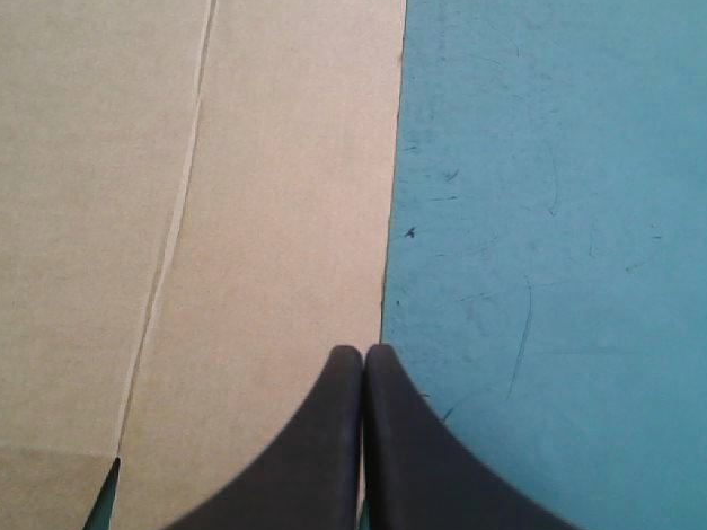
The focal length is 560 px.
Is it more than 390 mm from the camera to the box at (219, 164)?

No

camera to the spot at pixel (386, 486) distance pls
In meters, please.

0.072 m

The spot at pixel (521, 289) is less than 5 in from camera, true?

No

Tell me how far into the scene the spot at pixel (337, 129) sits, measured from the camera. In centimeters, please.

25.9 cm

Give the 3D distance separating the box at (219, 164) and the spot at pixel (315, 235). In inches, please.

2.3 in

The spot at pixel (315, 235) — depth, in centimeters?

24.4 cm

